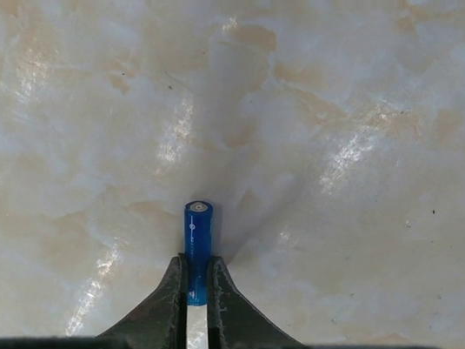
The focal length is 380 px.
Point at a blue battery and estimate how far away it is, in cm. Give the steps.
Location: (198, 228)
Endpoints: (199, 201), (199, 305)
Size in pixels = 305 - 201 = 104 px
True size ~ 3.7 cm
Distance = focal length * true size / size in pixels = 380 * 3.7 / 104 = 13.5 cm
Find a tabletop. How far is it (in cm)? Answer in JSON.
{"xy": [406, 130], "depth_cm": 11.8}
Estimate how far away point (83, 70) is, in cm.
12.1
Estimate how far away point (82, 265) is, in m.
0.160
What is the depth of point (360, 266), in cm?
14.4
